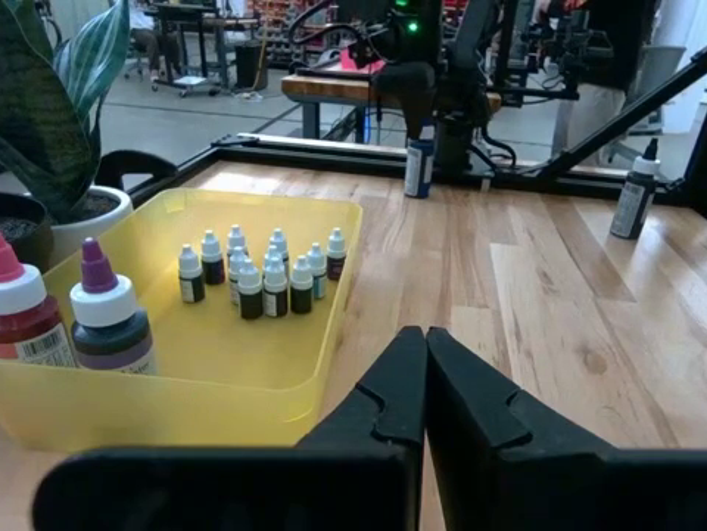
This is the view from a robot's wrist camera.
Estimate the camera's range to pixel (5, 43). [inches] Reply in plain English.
Pixel (5, 43) is at a depth of 13.1 inches.
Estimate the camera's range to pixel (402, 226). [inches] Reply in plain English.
Seen from the camera, pixel (402, 226) lies at a depth of 22.2 inches.
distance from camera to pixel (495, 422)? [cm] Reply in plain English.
The distance between the lens and pixel (495, 422) is 6.3 centimeters.
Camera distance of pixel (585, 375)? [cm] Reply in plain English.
Relative to the camera, pixel (585, 375) sits at a depth of 33.4 centimeters.
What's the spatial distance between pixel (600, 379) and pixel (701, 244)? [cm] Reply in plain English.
As the crow flies, pixel (600, 379) to pixel (701, 244) is 36.2 centimeters.
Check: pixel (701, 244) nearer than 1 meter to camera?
Yes
